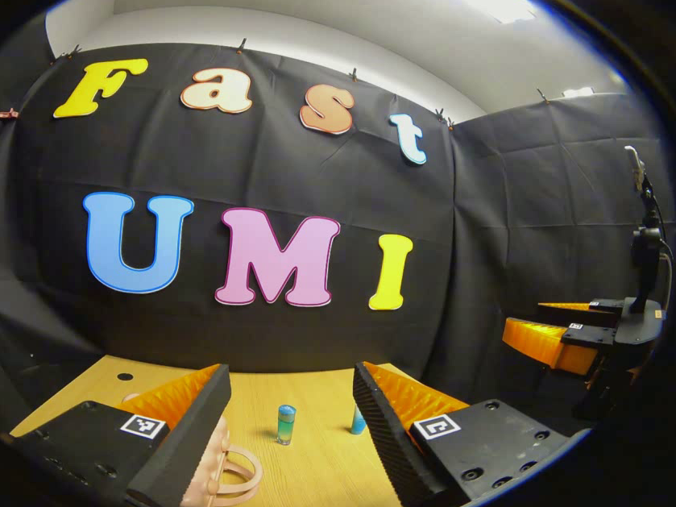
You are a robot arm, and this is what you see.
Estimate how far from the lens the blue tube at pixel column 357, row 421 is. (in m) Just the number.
0.508
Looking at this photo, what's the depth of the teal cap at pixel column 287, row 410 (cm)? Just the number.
43.0
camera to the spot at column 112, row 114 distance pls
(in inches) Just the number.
18.2
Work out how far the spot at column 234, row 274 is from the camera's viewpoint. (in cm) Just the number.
70.1
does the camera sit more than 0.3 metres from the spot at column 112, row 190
Yes
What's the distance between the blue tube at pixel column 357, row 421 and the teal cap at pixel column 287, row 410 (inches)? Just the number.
7.8
